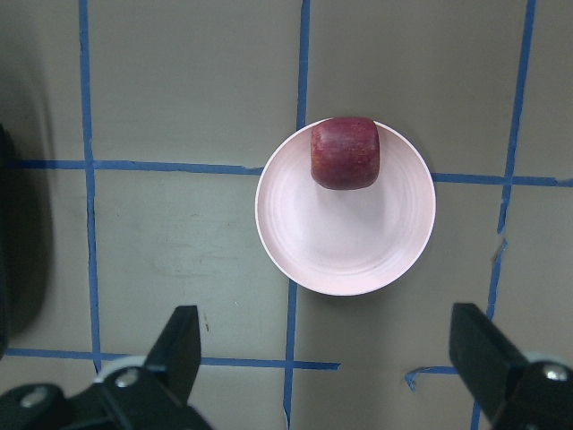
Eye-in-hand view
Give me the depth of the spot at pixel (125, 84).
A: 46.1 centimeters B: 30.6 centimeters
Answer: A
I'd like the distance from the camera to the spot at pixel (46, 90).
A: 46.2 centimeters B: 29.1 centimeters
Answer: A
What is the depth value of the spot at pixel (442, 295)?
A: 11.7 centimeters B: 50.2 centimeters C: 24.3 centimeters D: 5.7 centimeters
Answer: B
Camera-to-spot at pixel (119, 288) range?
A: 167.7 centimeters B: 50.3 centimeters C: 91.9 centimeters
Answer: B
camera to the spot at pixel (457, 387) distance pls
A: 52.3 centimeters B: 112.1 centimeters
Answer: A
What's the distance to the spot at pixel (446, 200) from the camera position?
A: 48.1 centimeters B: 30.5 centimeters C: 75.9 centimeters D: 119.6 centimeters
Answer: A
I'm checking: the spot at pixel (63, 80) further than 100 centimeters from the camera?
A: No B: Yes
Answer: A
